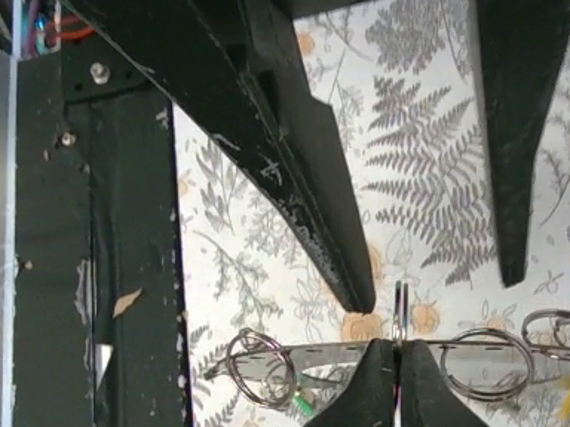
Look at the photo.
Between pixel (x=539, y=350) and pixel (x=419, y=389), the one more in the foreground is pixel (x=419, y=389).
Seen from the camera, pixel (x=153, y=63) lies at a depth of 120 mm.
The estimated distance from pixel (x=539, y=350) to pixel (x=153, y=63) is 299 mm.
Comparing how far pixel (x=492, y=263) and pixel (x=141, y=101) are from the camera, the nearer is pixel (x=492, y=263).
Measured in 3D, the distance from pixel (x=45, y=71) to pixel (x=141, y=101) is 89 mm.
